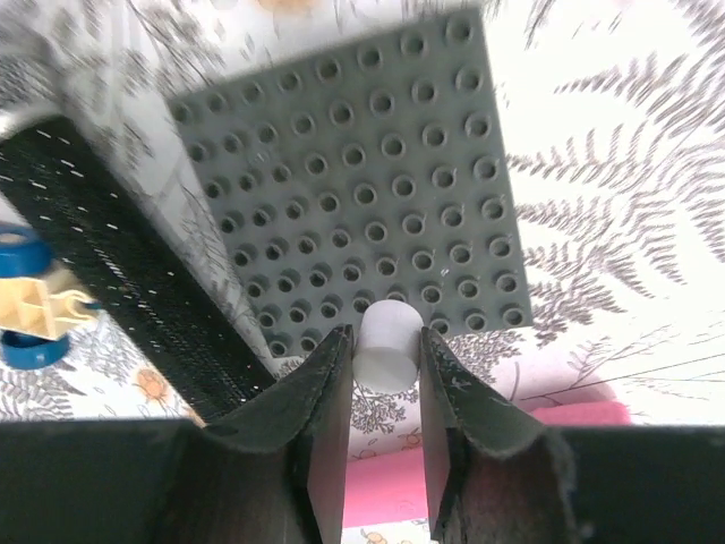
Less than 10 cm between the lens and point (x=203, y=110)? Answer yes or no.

no

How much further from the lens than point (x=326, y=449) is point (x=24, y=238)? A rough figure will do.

15 cm

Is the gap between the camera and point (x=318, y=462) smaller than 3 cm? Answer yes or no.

no

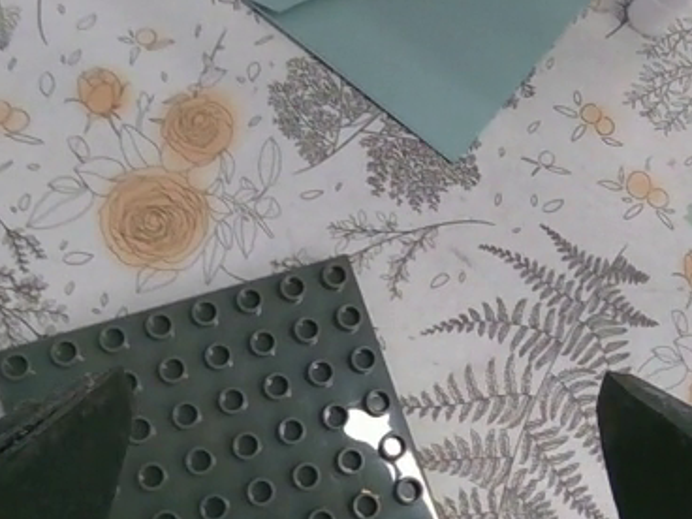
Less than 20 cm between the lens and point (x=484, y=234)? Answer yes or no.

no

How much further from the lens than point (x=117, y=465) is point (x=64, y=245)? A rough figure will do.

15 cm

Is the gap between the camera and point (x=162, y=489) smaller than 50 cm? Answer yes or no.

yes

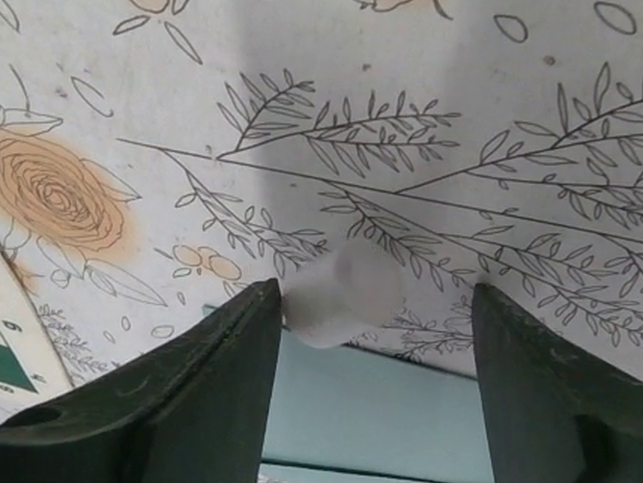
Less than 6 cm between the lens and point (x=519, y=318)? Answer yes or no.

no

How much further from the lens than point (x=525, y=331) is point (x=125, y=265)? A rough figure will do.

8 cm

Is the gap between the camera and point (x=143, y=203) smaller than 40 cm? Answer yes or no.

yes

